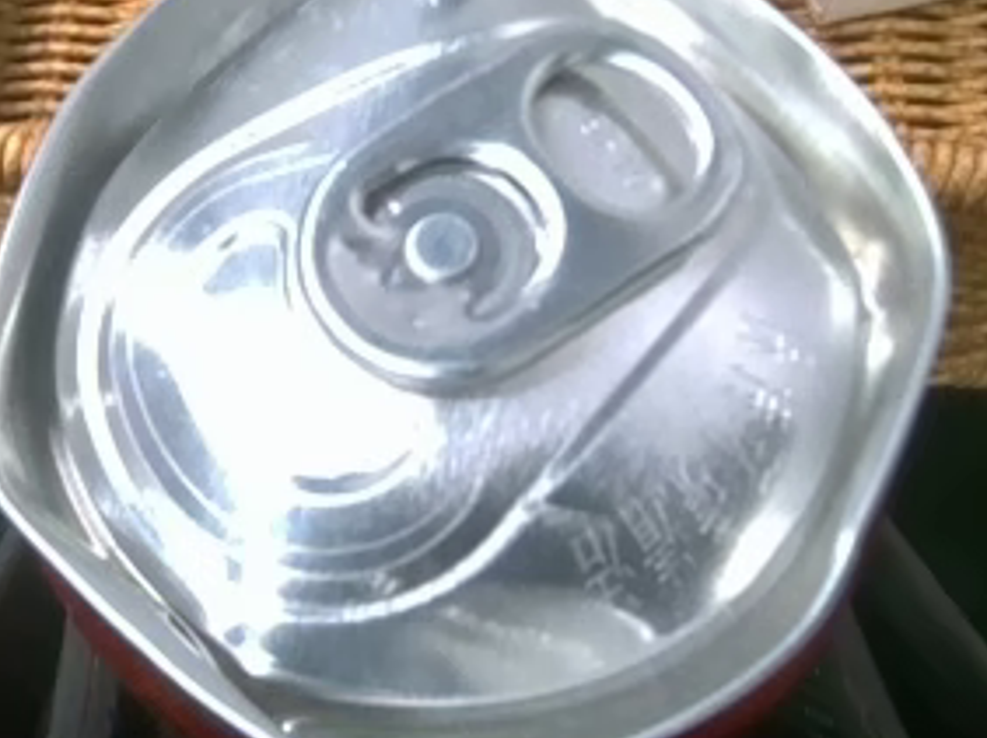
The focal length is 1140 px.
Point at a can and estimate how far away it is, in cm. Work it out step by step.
Location: (470, 295)
Edge pixels: (82, 86), (829, 611)
Size in the image = sqrt((829 - 82)^2 + (611 - 86)^2) = 913 px
Physical size ≈ 7.3 cm
Distance from the camera = focal length * physical size / size in the image = 1140 * 7.3 / 913 = 9.1 cm
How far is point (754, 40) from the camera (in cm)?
9.4
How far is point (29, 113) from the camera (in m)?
0.24
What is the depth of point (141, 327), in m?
0.09
